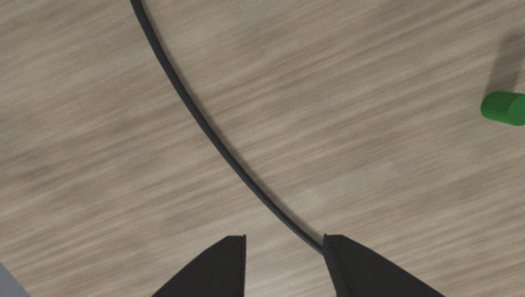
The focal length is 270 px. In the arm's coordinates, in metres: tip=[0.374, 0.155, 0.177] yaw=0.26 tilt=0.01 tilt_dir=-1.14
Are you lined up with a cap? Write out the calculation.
Cap: pixel (504, 107)
Spot straight below the gripper: (268, 144)
Gap right in the image ≈ 0.152 m
Gap up in the image ≈ 0.031 m
Image right, in the arm's axes = (cos(yaw), sin(yaw)) = (cos(0.26), sin(0.26)) = (0.966, 0.257)
Image up, in the arm's axes = (-sin(yaw), cos(yaw)) = (-0.257, 0.966)
Move = gap right × image right + gap up × image up = 0.152 × (0.966, 0.257) + 0.031 × (-0.257, 0.966) = (0.139, 0.069) m
Target = tip + move = (0.374, 0.155) + (0.139, 0.069) = (0.513, 0.224) m
Length of the move = √(0.139² + 0.069²) = 0.155 m
Lined up (within 0.02 m)? 0.155 ≥ 0.02, so no
